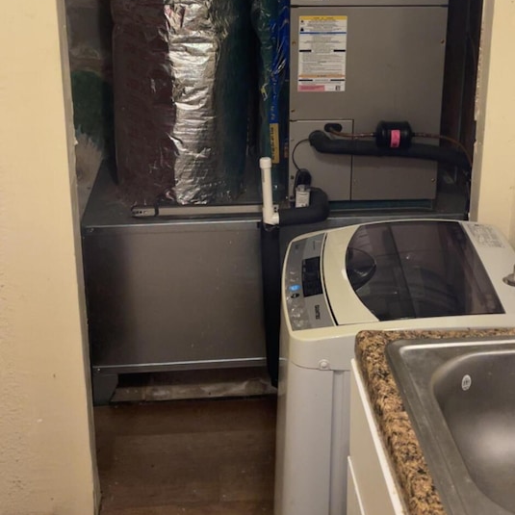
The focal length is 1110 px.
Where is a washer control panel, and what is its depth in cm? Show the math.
Location: (306, 285)
Edges: (305, 236), (308, 330)
Size in pixels = √((308 − 305)² + (330 − 236)²) = 94 px
Real size ≈ 20.5 cm
Depth = focal length × real size ÷ size in pixels = 1110 × 20.5 ÷ 94 = 242.1 cm
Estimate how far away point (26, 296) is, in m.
2.646
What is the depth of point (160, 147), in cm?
306.6
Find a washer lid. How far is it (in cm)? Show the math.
Location: (413, 272)
Edges: (328, 268), (488, 276)
Size in pixels = √((488 − 328)² + (276 − 268)²) = 160 px
Real size ≈ 35.7 cm
Depth = focal length × real size ÷ size in pixels = 1110 × 35.7 ÷ 160 = 247.7 cm
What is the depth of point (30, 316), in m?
2.664
